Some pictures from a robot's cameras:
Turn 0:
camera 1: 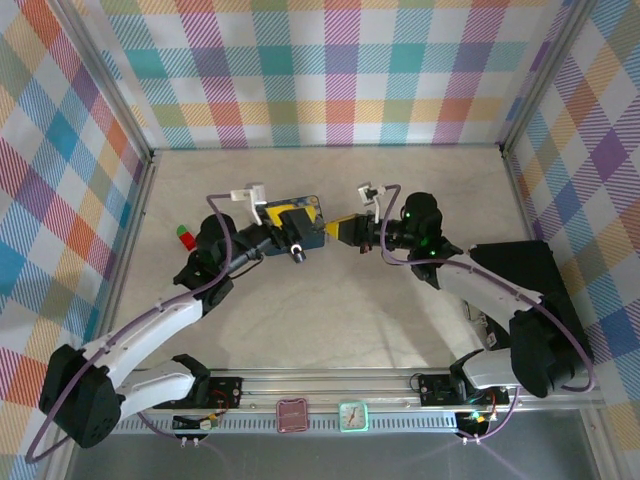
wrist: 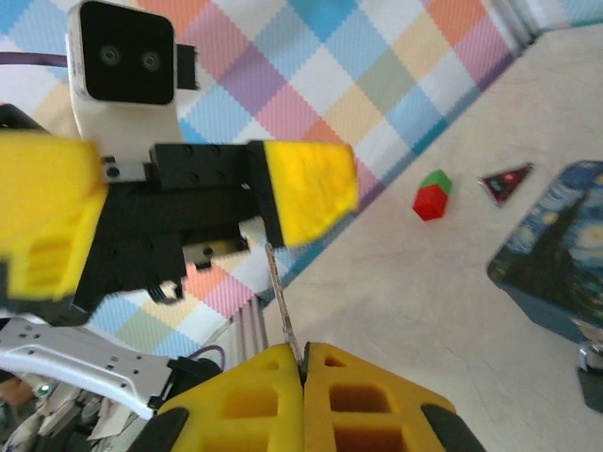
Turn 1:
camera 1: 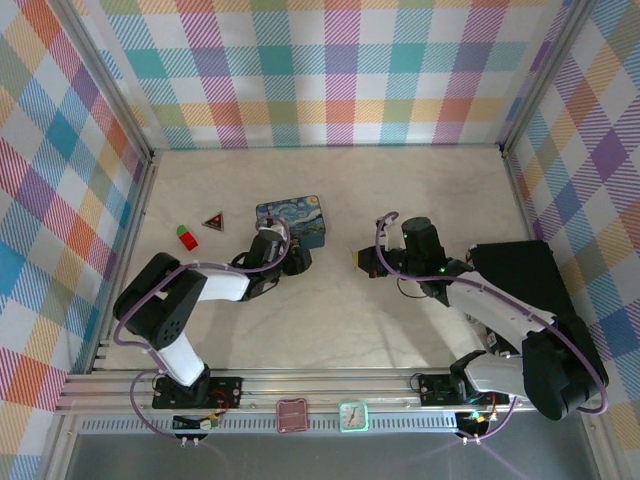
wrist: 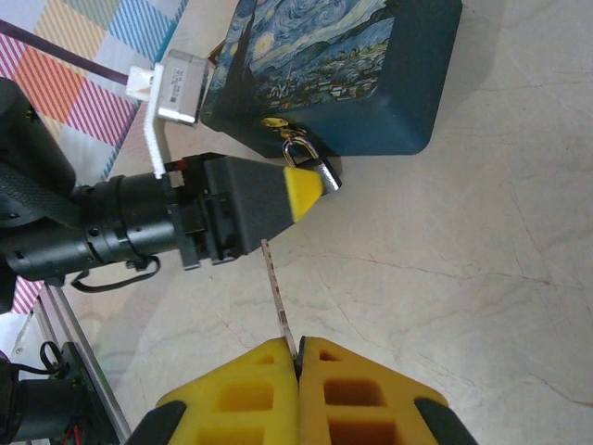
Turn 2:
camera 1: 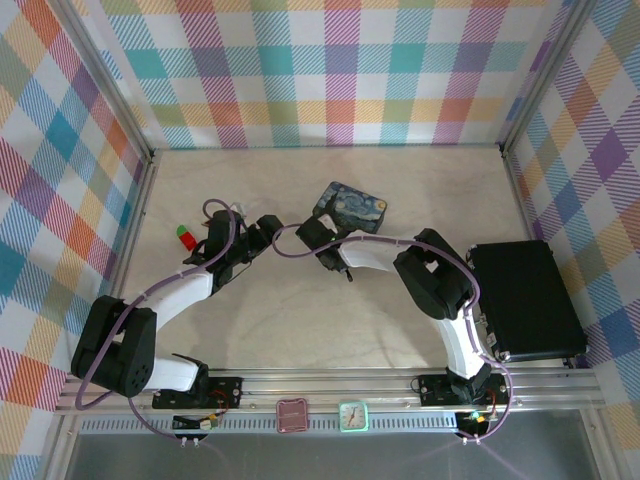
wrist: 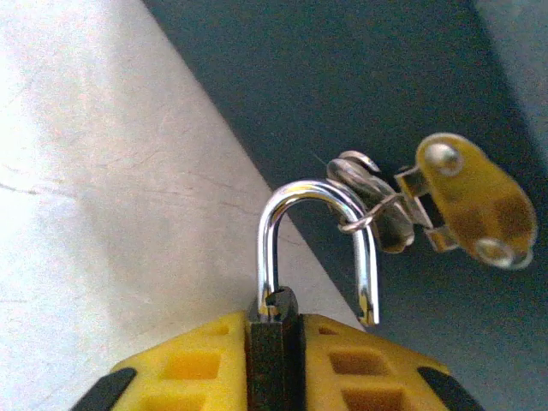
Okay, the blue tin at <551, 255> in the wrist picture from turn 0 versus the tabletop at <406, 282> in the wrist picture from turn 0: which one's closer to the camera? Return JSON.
{"estimate": "blue tin"}
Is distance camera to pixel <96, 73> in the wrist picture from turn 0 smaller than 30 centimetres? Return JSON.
{"estimate": true}
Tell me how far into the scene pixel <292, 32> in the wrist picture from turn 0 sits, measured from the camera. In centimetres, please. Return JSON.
{"estimate_cm": 62.7}
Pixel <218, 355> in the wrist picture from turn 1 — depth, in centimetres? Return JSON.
{"estimate_cm": 31.3}
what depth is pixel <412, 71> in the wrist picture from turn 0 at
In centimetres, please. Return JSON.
{"estimate_cm": 68.9}
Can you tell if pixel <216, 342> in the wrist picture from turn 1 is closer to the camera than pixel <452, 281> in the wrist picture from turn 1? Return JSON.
{"estimate": false}
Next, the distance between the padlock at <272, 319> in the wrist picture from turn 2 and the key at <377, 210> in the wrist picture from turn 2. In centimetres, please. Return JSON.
{"estimate_cm": 3.2}
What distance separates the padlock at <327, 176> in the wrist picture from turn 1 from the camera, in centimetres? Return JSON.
{"estimate_cm": 27.0}
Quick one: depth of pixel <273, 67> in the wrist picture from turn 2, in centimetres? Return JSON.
{"estimate_cm": 7.3}
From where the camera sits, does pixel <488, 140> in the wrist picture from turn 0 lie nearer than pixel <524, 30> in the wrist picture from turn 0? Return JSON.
{"estimate": true}
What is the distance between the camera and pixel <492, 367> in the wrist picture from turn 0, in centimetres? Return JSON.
{"estimate_cm": 33.0}
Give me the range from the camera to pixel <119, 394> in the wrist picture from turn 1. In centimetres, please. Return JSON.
{"estimate_cm": 39.5}
